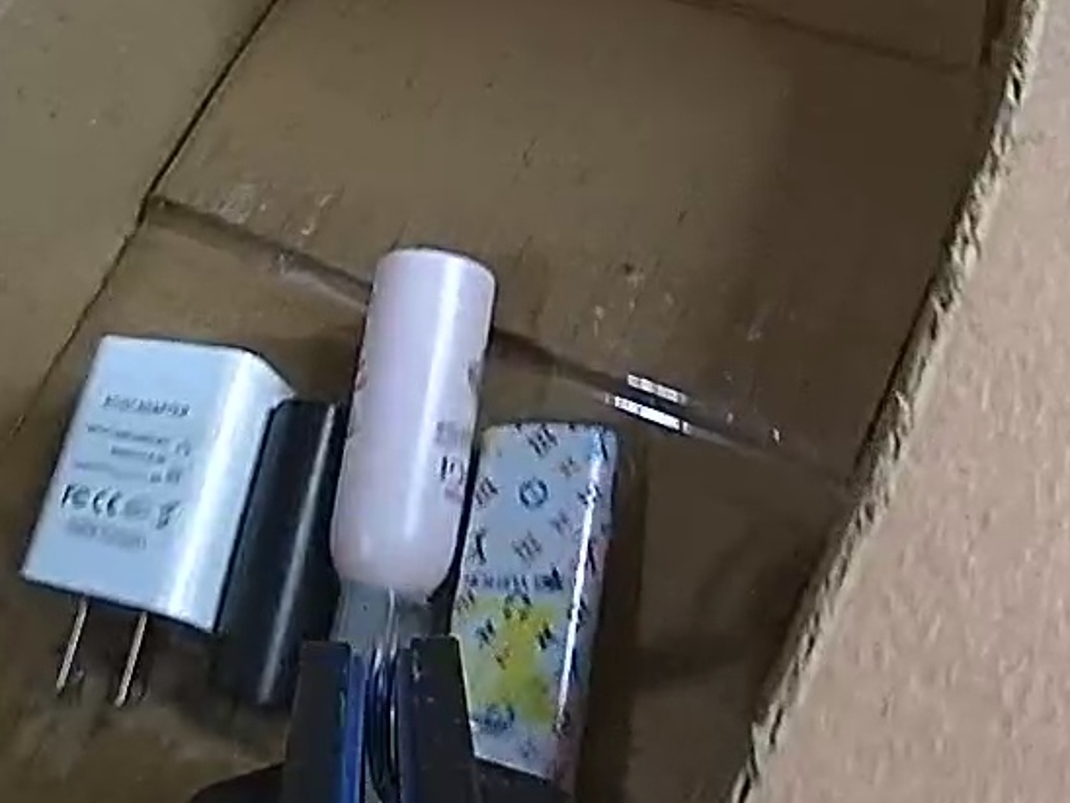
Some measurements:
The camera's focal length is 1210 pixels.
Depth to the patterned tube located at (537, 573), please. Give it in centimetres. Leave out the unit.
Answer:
18.1
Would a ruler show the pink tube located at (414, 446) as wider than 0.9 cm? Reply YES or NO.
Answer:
YES
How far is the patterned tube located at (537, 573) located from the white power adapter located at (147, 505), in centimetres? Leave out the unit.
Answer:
6.6
